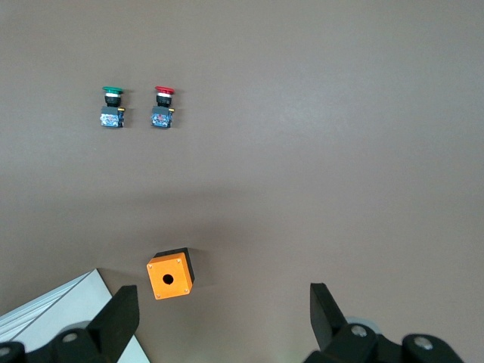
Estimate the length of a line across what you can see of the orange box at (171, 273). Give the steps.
Actual size ≈ 8.7 cm
Edge pixels: (150, 278), (192, 269)
Size in pixels = sqrt((192 - 150)^2 + (278 - 269)^2) = 43 px
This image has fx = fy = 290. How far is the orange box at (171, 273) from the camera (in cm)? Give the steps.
Distance = focal length * actual size / size in pixels = 290 * 8.7 / 43 = 58.7 cm
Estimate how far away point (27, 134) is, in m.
0.611
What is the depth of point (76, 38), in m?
0.584
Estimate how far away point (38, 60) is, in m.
0.590
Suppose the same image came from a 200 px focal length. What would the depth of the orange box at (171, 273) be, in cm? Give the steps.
Distance = focal length * actual size / size in pixels = 200 * 8.7 / 43 = 40.5 cm
